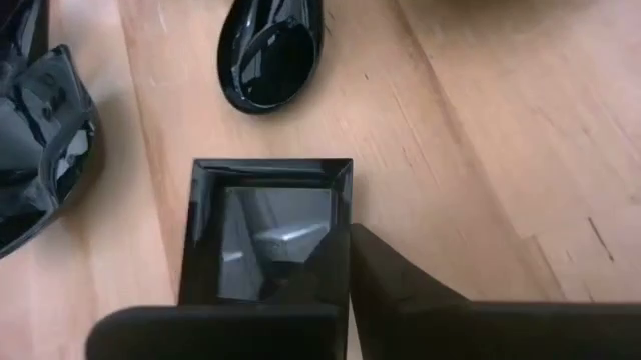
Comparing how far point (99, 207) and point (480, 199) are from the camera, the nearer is point (480, 199).
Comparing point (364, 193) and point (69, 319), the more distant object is point (69, 319).
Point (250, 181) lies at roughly 12.8 centimetres from the camera.
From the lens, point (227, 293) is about 12.6 centimetres away.
